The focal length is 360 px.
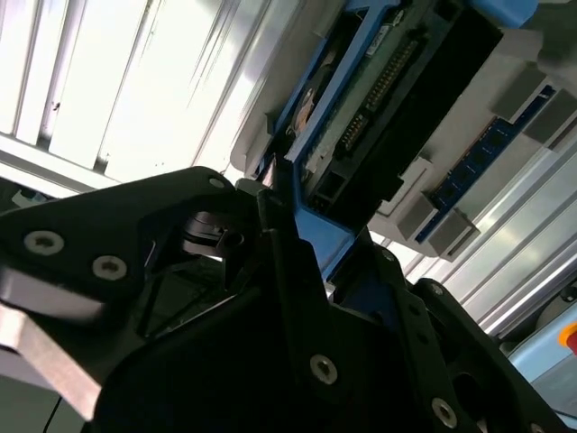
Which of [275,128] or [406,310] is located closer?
[406,310]

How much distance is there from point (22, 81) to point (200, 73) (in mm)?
116

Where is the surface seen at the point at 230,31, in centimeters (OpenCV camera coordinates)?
(-3.6, -11.5, 22.3)

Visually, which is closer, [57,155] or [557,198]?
[57,155]

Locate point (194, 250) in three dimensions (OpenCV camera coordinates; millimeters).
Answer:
(-28, 11, 108)

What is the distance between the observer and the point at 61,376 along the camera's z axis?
0.063 m

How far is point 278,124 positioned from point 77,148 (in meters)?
0.148

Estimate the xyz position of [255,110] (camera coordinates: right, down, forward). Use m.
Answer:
(-0.022, -0.071, 0.247)

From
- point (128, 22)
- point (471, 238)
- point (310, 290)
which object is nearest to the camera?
point (310, 290)

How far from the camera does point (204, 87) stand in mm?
240

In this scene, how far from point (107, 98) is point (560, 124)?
306mm

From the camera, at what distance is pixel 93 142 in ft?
0.837

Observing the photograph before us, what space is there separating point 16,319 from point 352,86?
0.119m

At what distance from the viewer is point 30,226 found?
0.069 meters

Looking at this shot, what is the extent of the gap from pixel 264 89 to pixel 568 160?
0.818 ft

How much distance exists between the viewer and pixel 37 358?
0.214ft

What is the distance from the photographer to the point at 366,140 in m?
0.119

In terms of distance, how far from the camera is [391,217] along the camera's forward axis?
28.8 cm

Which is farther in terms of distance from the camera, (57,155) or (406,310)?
(57,155)

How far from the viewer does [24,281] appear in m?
0.061

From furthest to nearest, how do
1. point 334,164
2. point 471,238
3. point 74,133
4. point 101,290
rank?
1. point 471,238
2. point 74,133
3. point 334,164
4. point 101,290

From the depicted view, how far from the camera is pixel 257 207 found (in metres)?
0.117
